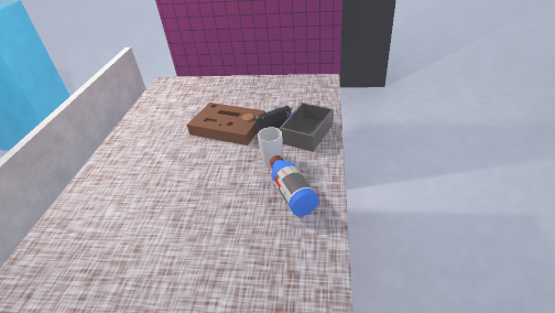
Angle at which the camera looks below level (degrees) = 39
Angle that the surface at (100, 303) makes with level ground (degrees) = 0
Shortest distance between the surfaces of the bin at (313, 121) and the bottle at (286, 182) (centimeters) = 8.1
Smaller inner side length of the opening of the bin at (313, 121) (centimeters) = 7.9
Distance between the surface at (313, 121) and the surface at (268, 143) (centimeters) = 21.7
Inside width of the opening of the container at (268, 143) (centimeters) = 4.9
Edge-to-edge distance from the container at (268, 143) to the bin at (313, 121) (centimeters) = 4.4
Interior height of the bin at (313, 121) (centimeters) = 4.1
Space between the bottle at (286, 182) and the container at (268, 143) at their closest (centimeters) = 0.7
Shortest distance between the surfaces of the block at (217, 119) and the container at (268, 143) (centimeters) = 6.9
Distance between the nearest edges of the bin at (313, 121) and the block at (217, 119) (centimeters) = 7.6
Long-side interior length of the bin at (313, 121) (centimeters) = 11.8
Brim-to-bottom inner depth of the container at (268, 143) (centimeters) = 7.1
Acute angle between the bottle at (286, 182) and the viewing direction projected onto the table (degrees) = 19
